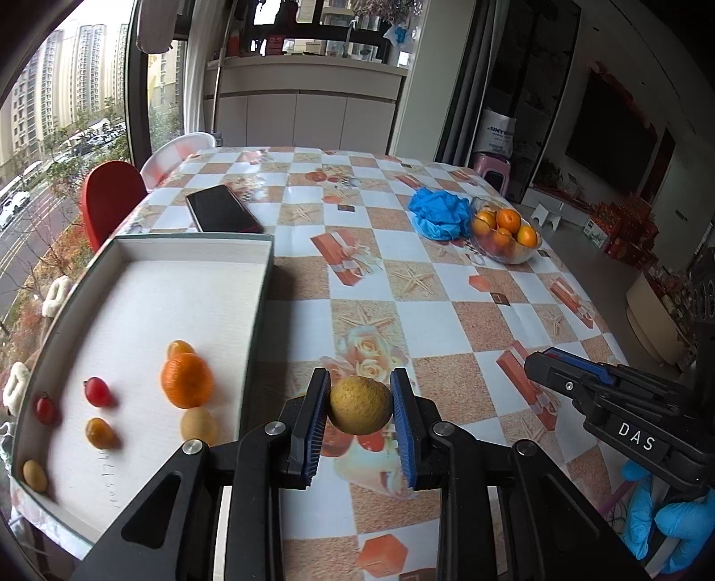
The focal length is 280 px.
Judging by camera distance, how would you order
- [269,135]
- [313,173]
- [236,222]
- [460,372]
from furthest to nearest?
1. [269,135]
2. [313,173]
3. [236,222]
4. [460,372]

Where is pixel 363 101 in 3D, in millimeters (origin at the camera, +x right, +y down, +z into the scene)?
(18, -1166, 1264)

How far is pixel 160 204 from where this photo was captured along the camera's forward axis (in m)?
0.332

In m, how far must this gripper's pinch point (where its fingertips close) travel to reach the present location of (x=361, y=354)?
0.091

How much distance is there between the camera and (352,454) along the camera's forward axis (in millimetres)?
165

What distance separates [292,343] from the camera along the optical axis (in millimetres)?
218

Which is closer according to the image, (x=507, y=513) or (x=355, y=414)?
(x=507, y=513)

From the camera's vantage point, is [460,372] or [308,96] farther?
[308,96]

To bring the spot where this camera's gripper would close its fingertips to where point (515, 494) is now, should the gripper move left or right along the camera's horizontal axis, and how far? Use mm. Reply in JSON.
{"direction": "right", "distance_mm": 42}

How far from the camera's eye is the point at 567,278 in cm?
36.7

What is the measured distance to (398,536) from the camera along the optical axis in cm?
12.7

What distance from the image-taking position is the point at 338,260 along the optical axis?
0.981ft

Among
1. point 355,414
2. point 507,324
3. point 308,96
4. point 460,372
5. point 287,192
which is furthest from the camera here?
point 308,96

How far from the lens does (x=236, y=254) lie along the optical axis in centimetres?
26.0

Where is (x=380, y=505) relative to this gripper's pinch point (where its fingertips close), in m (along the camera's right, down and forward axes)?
(0.013, 0.093, 0.011)

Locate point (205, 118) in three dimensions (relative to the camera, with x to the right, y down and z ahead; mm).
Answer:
(-896, -1083, 1137)

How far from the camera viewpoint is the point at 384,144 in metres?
1.481

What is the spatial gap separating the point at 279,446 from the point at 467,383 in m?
0.186

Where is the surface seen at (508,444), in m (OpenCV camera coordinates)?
(0.120, 0.112, 0.180)

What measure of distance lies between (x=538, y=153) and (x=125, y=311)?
2.662 meters

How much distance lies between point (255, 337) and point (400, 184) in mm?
430

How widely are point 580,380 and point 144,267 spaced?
15.59 inches

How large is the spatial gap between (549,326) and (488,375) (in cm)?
14.3

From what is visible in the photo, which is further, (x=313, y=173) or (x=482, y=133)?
(x=482, y=133)

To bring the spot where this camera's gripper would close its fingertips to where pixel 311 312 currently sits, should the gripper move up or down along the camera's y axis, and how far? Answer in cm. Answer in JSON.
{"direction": "up", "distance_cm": 2.9}

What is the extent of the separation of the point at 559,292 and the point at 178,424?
483 millimetres

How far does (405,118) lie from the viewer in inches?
50.13
